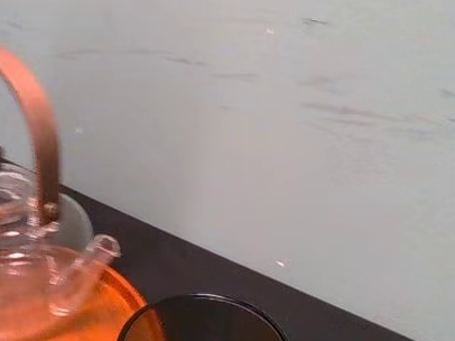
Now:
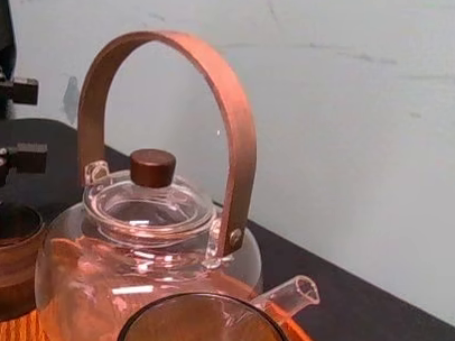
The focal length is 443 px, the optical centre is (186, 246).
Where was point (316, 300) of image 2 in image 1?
[115, 252]
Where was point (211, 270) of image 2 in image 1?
[38, 240]
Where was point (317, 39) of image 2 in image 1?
[147, 45]
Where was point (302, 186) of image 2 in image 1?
[151, 173]
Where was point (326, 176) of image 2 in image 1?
[168, 163]
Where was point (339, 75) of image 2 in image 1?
[166, 76]
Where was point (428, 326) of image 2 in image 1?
[251, 280]
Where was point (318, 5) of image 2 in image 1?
[144, 16]
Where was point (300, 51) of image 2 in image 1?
[135, 55]
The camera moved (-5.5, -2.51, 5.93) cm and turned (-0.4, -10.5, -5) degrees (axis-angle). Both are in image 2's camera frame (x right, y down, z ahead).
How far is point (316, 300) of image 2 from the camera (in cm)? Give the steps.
Match in image 1: (115, 252)
Lens distortion: small
Without the rotation = (115, 252) rotated by (0.4, 10.5, 5) degrees = (197, 246)
Shift in x = 197 - 316 = -119 px
Pixels from centre = 197 - 186 = 11 px
Depth = (focal length · move right - pixels from centre · move ahead) / shift = (443 · (-5.5) - 11 · 5.93) / (-119) = (-2436.5 - 65.23) / (-119) = -2501.73 / (-119) = 21.0 cm
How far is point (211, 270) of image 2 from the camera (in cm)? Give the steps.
Match in image 1: (38, 240)
Lens distortion: small
Without the rotation = (38, 240) rotated by (0.4, 10.5, 5) degrees = (125, 228)
Shift in x = 125 - 211 = -86 px
Pixels from centre = 125 - 186 = -61 px
Depth = (focal length · move right - pixels from centre · move ahead) / shift = (443 · (-5.5) - (-61) · 5.93) / (-86) = (-2436.5 - (-361.73)) / (-86) = -2074.77 / (-86) = 24.1 cm
